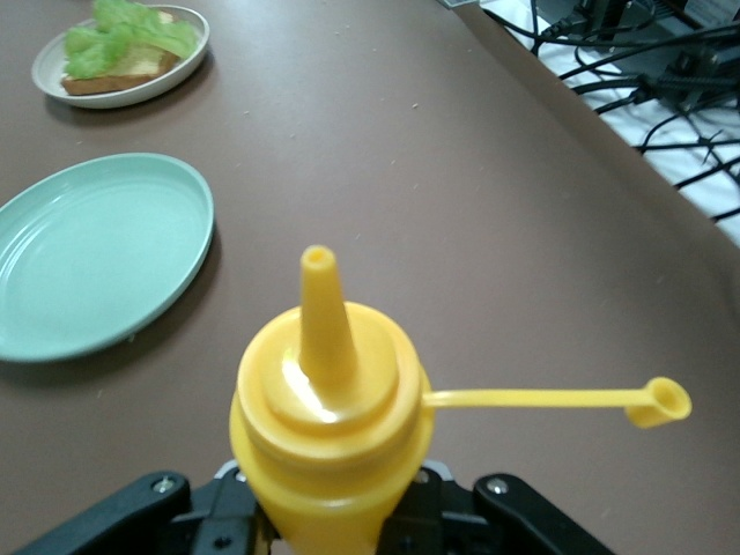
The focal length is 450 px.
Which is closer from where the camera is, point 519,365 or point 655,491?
point 655,491

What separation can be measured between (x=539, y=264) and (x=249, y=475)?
0.28m

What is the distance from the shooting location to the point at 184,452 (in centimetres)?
27.2

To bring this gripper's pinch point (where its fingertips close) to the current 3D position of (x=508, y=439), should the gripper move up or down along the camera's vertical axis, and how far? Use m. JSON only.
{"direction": "down", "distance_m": 0.034}

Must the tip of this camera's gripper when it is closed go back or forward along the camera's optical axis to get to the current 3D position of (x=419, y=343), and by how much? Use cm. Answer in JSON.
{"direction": "forward", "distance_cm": 13.7}

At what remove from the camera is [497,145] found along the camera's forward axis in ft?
1.33

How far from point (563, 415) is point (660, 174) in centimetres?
23.7

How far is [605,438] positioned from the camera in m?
0.26

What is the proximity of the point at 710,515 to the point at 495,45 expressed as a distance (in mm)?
471

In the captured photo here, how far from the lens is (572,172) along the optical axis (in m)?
0.38

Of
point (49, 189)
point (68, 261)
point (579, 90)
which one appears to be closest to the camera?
point (68, 261)

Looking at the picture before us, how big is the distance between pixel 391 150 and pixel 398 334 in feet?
1.12

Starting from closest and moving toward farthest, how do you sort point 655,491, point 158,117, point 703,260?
point 655,491, point 703,260, point 158,117

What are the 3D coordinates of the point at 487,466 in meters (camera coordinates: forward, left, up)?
(0.253, -0.065, -0.107)

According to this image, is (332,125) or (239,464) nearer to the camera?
(239,464)

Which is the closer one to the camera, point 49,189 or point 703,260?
point 703,260

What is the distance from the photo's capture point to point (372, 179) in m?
0.39

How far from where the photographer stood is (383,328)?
0.10 m

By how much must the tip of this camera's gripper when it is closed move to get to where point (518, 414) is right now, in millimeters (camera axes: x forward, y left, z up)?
(104, -98, -22)

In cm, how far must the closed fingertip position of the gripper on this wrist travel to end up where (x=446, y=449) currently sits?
11.8

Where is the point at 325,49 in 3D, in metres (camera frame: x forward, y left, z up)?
(0.523, 0.056, 0.271)

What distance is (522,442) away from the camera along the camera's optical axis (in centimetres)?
26.0

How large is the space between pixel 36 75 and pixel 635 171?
621mm

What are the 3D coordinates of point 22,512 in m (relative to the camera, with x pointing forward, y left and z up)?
(0.261, 0.205, -0.137)

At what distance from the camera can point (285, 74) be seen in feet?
1.64

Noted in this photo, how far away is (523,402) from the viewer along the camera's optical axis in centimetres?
15.0

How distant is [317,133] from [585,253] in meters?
0.27
